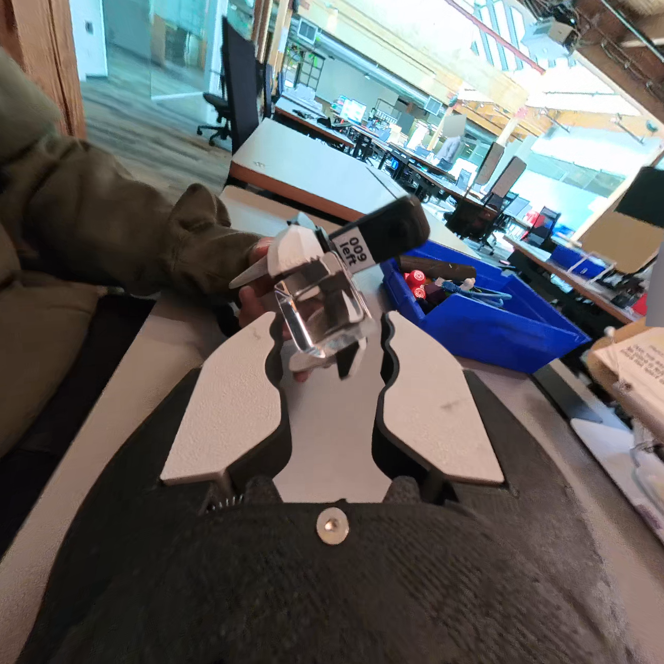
<question>Estimate depth: pixel (x=352, y=289). [centimeters] Use a full sentence.</question>
<answer>The estimated depth of pixel (x=352, y=289) from the camera is 13 cm.</answer>
<question>Estimate depth: pixel (x=553, y=246). [centimeters] Use a full sentence.</question>
<answer>The estimated depth of pixel (x=553, y=246) from the camera is 378 cm.</answer>
<question>Estimate depth: pixel (x=91, y=471). [centimeters] Use a full sentence.</question>
<answer>The estimated depth of pixel (x=91, y=471) from the camera is 17 cm.</answer>
